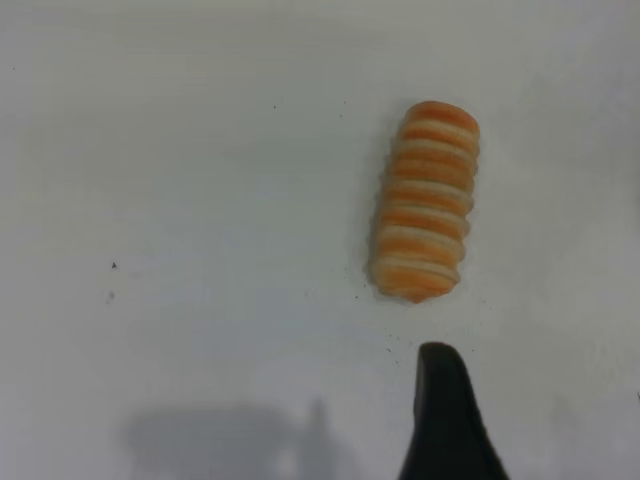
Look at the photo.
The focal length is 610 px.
How far back from the lens is the bread at 425,200?
Answer: 41.5 centimetres.
What's the range from the camera to pixel 368,441?
Answer: 40.3 centimetres.
At what distance from the camera does pixel 123,44 appear?
Answer: 45.9 centimetres.
